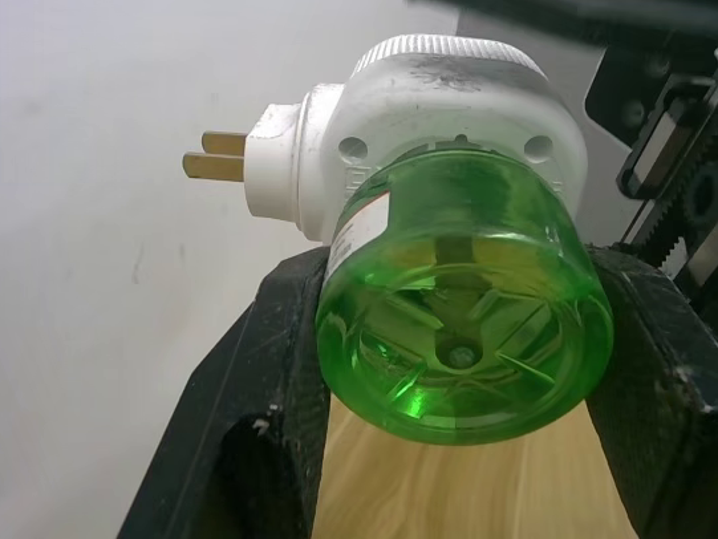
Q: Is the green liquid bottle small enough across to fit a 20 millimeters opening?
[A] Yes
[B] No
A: B
